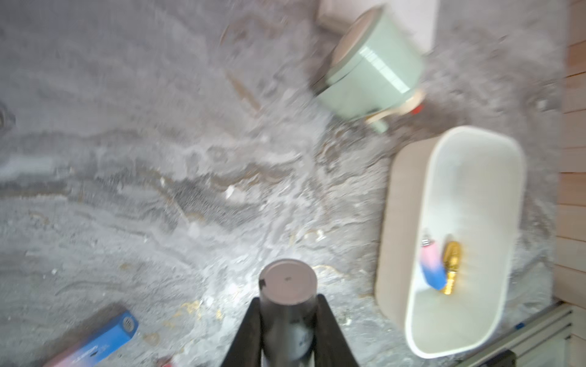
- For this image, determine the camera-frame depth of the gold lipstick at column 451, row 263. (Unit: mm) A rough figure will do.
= 304
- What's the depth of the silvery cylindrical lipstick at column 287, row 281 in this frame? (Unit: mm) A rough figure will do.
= 75
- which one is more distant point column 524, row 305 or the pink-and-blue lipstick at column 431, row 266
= point column 524, row 305
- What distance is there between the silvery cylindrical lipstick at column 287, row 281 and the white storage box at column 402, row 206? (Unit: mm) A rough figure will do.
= 210
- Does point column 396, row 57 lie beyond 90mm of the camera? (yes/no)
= yes
